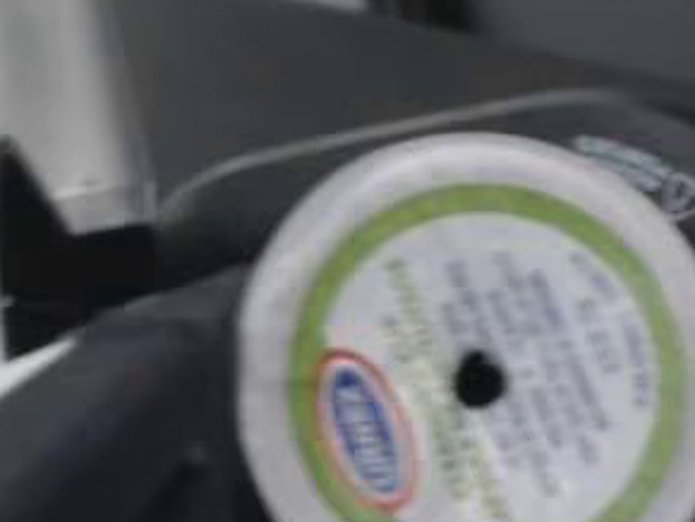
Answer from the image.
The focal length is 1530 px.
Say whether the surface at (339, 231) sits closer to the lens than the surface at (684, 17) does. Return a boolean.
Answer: True
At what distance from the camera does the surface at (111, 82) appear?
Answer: Approx. 24.0 centimetres.
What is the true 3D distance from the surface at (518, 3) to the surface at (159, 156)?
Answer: Approx. 35.3 centimetres.
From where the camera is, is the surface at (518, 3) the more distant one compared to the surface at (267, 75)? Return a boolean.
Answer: True
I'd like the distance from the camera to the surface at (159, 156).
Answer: Approx. 23.5 centimetres.
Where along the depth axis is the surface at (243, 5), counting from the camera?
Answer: Approx. 26.5 centimetres.
